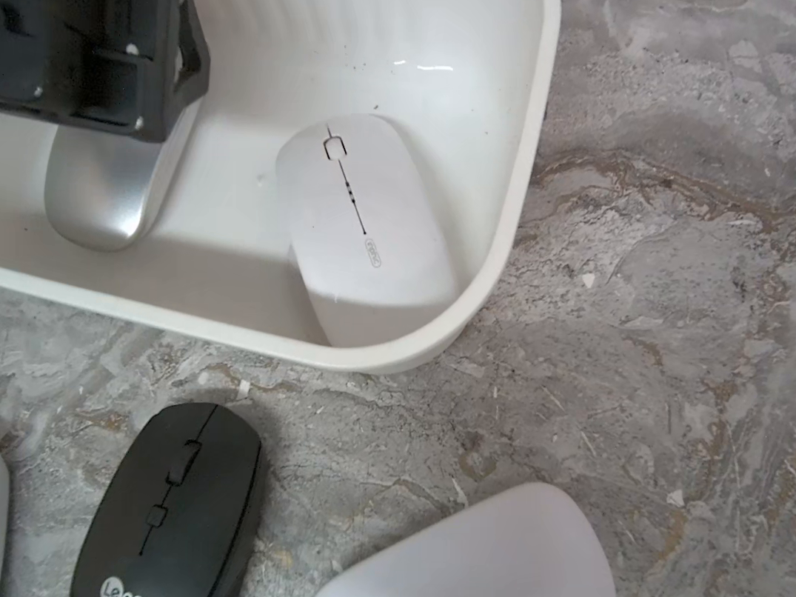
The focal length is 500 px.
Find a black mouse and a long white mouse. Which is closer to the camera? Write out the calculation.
Black mouse: at (161, 564), depth ~ 17.6 cm
Long white mouse: at (354, 209), depth ~ 19.7 cm
Comparison: 17.6 < 19.7
Answer: black mouse
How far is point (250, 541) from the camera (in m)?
0.195
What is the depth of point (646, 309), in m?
0.206
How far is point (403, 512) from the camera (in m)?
0.201
